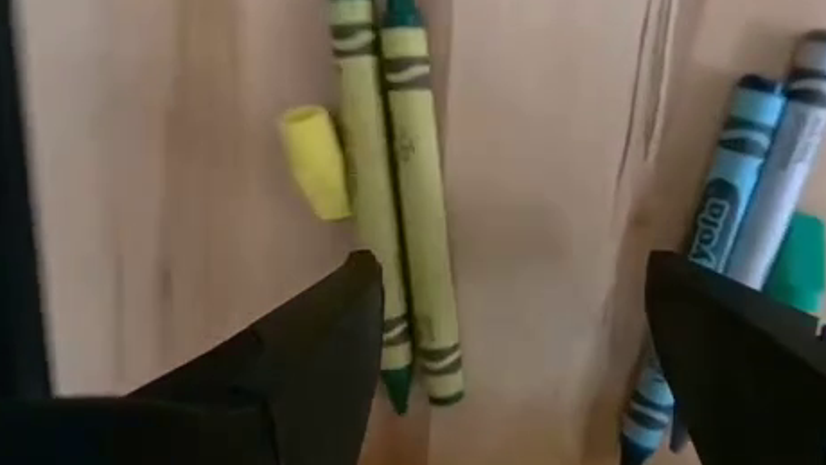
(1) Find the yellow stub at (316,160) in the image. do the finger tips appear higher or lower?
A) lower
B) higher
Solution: A
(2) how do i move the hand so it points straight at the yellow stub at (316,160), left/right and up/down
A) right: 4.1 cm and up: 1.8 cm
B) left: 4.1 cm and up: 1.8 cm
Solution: B
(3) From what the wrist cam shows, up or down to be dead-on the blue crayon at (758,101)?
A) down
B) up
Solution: B
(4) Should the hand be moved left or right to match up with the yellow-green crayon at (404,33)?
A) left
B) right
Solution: A
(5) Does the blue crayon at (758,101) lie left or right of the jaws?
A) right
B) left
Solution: A
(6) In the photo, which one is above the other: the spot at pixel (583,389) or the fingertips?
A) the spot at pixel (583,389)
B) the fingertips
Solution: B
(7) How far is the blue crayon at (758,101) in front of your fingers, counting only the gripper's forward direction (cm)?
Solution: 0.9 cm
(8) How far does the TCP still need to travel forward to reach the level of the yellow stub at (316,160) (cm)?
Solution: 1.3 cm
